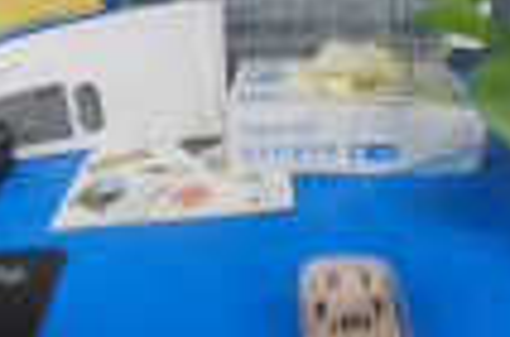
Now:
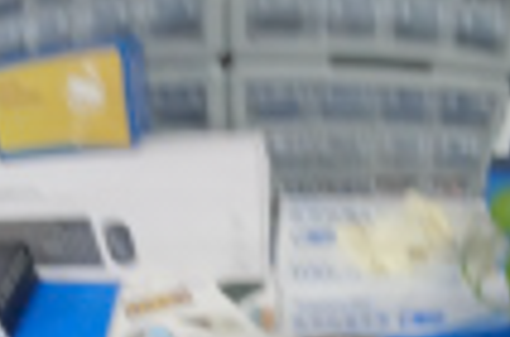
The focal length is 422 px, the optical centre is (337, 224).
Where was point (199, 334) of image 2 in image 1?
[152, 178]
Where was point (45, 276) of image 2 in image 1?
[22, 156]
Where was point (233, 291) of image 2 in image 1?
[191, 146]
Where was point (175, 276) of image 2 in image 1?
[140, 141]
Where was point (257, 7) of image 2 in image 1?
out of view
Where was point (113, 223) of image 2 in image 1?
[82, 85]
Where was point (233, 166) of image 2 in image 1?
[190, 18]
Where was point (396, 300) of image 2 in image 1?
[343, 125]
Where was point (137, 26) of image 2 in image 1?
out of view
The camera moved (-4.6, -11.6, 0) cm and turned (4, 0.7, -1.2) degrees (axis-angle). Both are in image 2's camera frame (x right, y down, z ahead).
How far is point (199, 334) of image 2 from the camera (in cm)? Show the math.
In image 1: (152, 178)
Lens distortion: too large to triangulate
Depth: about 34.9 cm
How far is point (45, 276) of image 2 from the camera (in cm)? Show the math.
In image 1: (22, 156)
Lens distortion: too large to triangulate
Depth: about 37.5 cm
